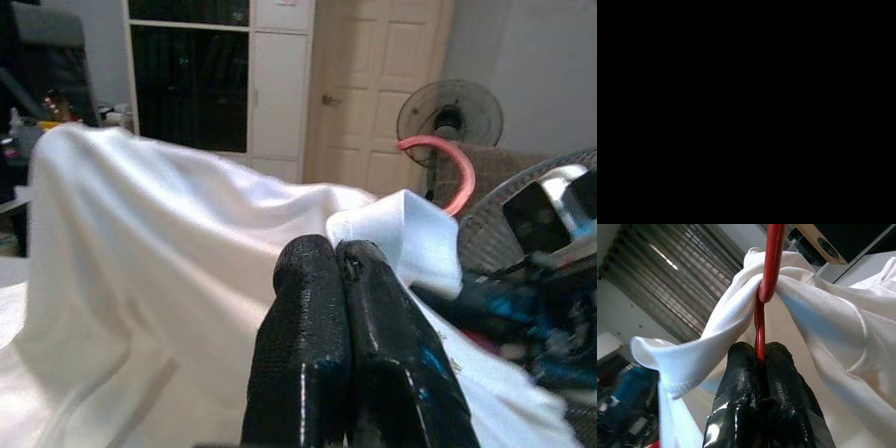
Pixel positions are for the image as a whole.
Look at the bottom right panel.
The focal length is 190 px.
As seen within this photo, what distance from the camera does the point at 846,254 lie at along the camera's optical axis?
2.171 feet

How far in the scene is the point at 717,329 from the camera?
0.282ft

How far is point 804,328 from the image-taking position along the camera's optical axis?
0.10m

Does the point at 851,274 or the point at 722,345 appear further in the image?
the point at 851,274

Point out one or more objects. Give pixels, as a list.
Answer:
- red hanger [771,261]

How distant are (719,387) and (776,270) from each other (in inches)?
1.82

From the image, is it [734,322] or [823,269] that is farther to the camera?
[823,269]

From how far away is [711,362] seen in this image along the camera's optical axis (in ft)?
0.28

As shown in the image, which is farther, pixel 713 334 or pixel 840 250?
pixel 840 250

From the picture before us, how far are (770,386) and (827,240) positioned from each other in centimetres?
74.8

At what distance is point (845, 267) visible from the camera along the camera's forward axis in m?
0.69

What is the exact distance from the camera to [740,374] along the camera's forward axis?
0.216ft

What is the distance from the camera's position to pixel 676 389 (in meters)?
0.09

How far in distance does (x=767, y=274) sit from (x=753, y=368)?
0.03 metres

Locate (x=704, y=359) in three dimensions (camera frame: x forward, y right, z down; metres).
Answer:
(0.084, -0.019, 0.011)

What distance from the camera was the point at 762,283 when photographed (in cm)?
7.4

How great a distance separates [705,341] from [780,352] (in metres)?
0.03

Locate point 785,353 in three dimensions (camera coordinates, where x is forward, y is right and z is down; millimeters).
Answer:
(80, 16, 8)
